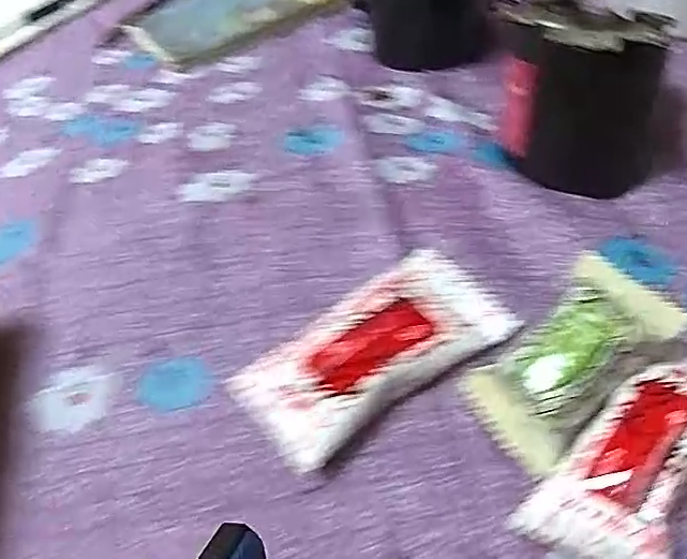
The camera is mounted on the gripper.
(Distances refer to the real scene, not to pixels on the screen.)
| line length pixel (627,377) to pixel (423,309) | 6 cm |
| pixel (423,309) camera distance | 18 cm |
| pixel (652,92) distance to camera | 20 cm |
| sensor-to-pixel (107,117) distance | 29 cm |
| pixel (202,221) camera distance | 23 cm |
| pixel (202,221)–pixel (107,117) distance | 11 cm |
